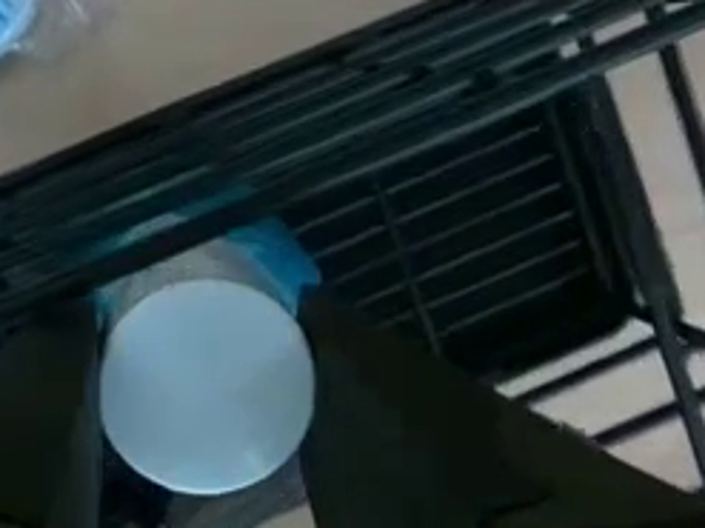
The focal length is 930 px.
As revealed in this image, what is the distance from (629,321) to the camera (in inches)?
8.98

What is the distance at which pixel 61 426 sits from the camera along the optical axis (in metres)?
0.070

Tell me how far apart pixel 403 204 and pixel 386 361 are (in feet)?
0.382

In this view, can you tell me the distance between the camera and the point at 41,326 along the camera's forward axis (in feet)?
0.294

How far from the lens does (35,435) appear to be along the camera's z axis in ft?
0.223

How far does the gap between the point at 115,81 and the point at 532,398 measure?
116 mm

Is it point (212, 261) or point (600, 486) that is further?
point (212, 261)

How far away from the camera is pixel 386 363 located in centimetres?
8.8

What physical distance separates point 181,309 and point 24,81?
0.109 meters

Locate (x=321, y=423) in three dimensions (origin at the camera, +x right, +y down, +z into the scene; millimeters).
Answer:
(-3, 15, 94)

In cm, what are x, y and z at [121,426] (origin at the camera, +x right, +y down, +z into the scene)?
(-2.3, 1.7, 9.3)

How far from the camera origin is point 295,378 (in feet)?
0.318

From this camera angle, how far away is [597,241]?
8.58 inches

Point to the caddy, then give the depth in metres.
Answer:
(700,189), 0.234 metres

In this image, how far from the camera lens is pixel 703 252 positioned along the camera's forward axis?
23.8 cm

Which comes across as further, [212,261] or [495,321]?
[495,321]

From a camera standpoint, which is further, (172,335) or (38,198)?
(38,198)

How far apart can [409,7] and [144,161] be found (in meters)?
0.068
